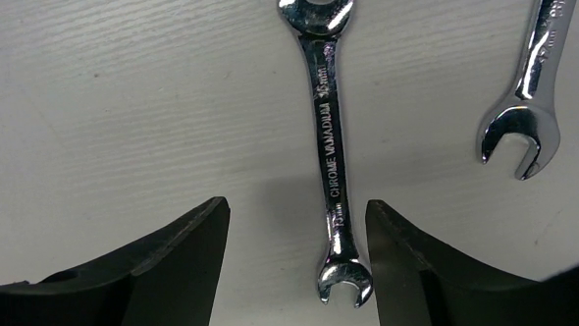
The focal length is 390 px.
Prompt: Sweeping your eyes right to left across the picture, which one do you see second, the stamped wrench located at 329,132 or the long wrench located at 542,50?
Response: the stamped wrench

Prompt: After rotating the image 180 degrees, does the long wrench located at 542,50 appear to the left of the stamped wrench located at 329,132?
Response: yes

